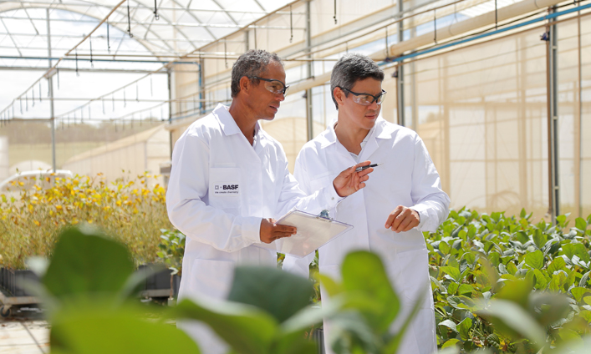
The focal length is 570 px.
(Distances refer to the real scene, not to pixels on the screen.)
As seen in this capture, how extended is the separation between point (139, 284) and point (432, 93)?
24.9ft

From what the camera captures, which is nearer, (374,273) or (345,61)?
(374,273)

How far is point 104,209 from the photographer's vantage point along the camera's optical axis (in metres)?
5.71

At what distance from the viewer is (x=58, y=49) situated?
16.7 metres

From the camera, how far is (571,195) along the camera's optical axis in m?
5.75

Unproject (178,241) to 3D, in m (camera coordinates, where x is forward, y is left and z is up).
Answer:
(4.68, 0.96, -0.53)

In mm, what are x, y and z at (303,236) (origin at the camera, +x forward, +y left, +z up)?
(2137, -28, -224)

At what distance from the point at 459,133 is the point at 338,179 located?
5480 mm

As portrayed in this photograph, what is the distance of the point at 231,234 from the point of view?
2024 mm

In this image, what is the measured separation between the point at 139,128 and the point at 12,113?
3741 millimetres

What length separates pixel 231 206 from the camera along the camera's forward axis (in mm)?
2166

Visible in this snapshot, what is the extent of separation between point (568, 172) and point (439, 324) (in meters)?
4.39

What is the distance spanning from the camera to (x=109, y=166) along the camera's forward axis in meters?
18.6

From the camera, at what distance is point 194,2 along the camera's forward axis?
1434 cm

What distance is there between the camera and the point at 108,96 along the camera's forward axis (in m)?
17.7

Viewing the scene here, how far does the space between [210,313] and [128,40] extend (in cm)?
1834

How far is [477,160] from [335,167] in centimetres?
503

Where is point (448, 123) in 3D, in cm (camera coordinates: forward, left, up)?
(735, -197, 70)

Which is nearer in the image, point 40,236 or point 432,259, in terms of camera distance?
point 432,259

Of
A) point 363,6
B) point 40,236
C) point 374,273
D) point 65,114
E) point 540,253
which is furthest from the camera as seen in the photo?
point 65,114

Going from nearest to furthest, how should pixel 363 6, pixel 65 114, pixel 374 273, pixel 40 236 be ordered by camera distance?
pixel 374 273 → pixel 40 236 → pixel 363 6 → pixel 65 114

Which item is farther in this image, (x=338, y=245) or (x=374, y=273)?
(x=338, y=245)

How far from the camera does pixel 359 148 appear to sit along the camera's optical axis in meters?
2.35
